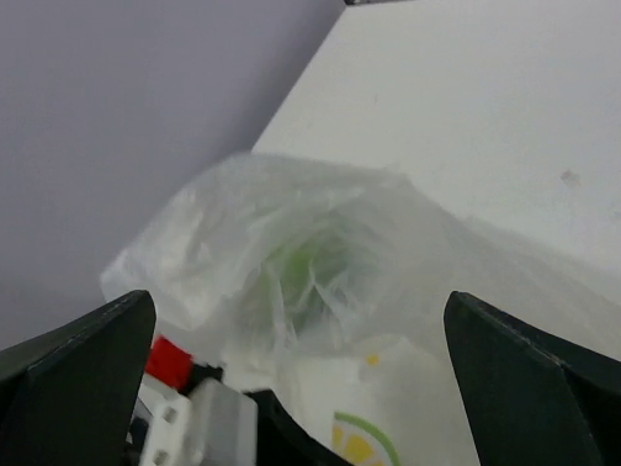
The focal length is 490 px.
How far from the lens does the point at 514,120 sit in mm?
506

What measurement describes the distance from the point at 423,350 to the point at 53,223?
1.718 ft

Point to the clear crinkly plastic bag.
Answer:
(314, 248)

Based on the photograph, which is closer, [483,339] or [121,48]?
[483,339]

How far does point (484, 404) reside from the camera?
0.12 metres

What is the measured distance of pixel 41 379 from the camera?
0.08 meters

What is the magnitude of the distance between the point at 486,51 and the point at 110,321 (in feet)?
1.91

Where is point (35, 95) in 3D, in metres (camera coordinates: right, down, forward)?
(-0.351, -0.175, 0.604)

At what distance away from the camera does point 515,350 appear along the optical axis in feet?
0.33

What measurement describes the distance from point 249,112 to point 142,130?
0.19 metres

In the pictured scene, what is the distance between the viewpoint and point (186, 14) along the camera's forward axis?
27.62 inches

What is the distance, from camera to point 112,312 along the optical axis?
0.393 feet

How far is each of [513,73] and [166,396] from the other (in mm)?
508

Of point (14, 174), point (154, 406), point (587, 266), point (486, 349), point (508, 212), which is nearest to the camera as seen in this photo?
point (486, 349)

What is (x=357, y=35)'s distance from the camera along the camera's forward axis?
0.76 m

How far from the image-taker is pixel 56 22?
59.7cm

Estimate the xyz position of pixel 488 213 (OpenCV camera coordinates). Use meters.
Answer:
(0.170, -0.018, 0.468)

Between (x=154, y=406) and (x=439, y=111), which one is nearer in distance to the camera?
(x=154, y=406)
